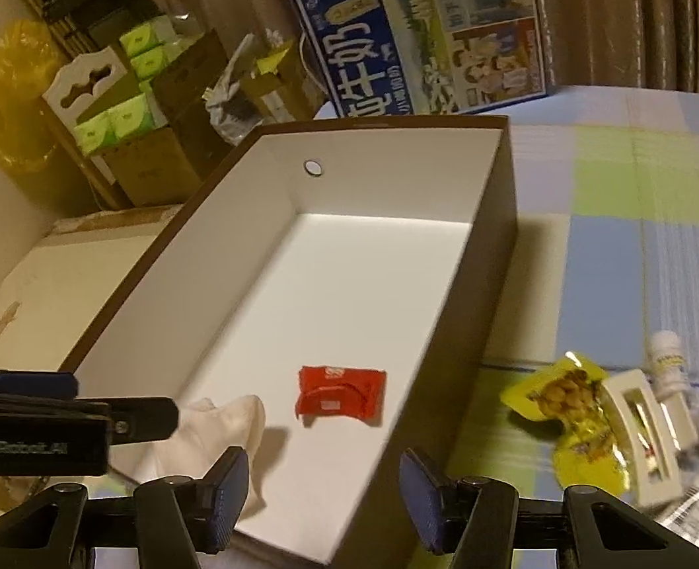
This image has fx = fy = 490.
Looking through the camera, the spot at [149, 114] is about 40.9 inches away.
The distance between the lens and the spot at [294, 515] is 11.9 inches.
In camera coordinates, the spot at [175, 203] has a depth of 50.0 inches.
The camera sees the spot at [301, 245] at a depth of 19.7 inches.
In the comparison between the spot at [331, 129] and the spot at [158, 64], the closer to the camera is the spot at [331, 129].
